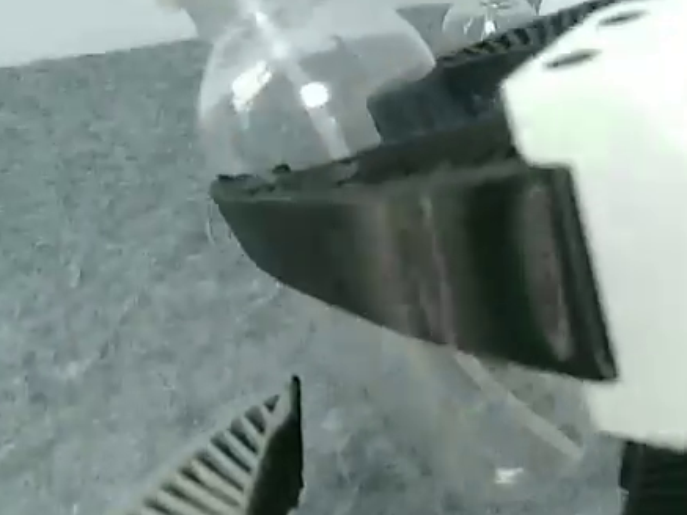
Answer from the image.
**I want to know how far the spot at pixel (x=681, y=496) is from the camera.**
9.3 cm

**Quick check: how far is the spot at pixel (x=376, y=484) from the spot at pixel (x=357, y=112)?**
13.7 cm

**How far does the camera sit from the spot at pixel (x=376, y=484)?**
22.2 cm

